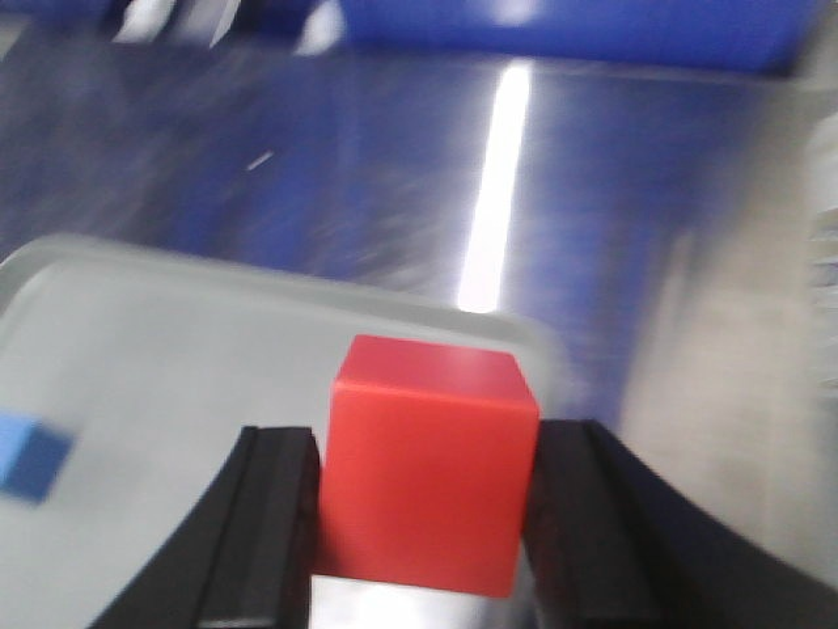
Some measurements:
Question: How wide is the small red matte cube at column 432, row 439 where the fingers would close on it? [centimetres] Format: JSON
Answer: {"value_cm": 3.1}

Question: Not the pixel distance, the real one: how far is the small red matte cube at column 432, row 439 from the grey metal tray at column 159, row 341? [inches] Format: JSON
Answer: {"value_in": 11.9}

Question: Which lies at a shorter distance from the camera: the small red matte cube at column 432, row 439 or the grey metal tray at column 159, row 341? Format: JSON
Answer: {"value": "small red matte cube"}

